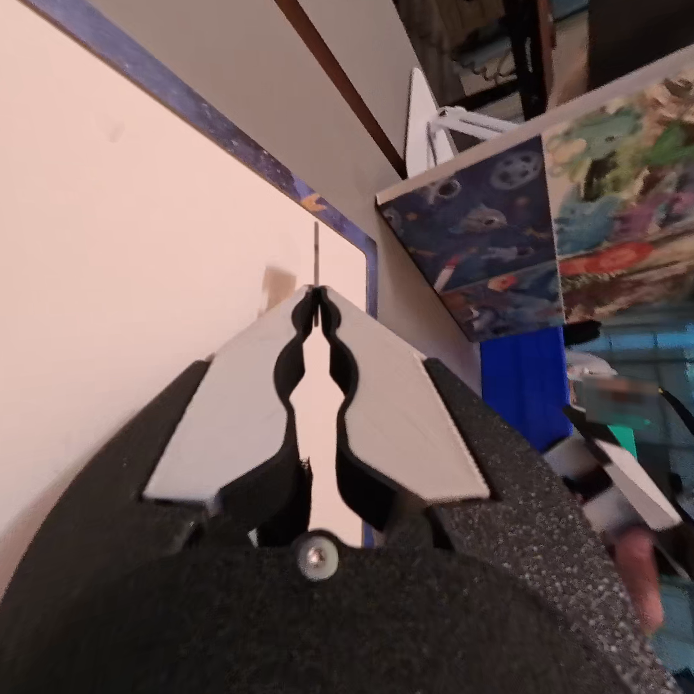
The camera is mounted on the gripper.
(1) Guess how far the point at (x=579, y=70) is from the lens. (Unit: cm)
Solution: Approx. 22.1 centimeters
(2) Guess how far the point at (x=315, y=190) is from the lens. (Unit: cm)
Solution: Approx. 20.1 centimeters
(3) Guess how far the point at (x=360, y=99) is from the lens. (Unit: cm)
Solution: Approx. 26.1 centimeters
